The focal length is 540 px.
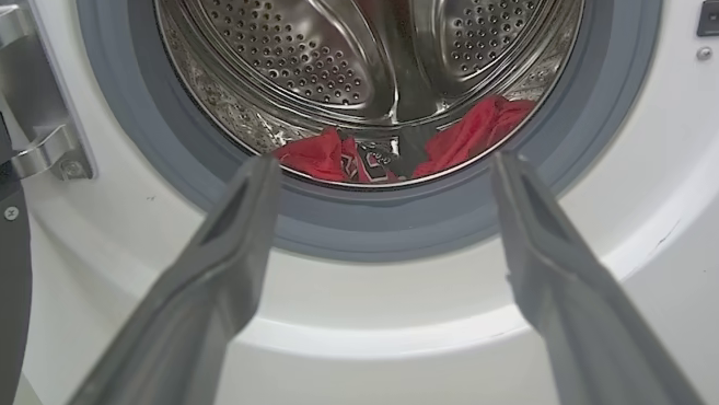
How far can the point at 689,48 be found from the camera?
12.29 inches

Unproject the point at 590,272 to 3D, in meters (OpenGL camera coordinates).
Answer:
(0.032, -0.010, -0.075)

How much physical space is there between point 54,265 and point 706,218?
1.486ft

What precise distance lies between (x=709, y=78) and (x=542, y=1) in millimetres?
392

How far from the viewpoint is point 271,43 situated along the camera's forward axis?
71.6cm

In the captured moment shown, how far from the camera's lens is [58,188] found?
0.379m

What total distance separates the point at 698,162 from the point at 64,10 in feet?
1.348

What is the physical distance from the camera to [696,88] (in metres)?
0.326

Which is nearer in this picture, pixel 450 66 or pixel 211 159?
pixel 211 159

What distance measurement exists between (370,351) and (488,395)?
11.4 centimetres

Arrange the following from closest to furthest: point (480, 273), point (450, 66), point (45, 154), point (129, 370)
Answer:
1. point (129, 370)
2. point (45, 154)
3. point (480, 273)
4. point (450, 66)

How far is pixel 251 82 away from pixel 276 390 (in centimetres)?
42.0

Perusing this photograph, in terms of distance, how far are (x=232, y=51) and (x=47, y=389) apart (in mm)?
437

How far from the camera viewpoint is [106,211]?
1.297 feet

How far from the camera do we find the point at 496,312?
0.439 metres

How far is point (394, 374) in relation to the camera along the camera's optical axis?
18.23 inches

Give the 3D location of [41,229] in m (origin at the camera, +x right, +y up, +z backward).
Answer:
(-0.214, -0.017, -0.381)

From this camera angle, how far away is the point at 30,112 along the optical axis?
1.134ft

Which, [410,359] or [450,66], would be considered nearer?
[410,359]

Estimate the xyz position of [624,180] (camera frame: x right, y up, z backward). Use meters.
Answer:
(0.184, 0.015, -0.370)

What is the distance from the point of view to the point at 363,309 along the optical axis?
17.52 inches

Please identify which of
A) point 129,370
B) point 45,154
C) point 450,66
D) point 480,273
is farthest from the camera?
point 450,66

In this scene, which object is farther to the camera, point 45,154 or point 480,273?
point 480,273
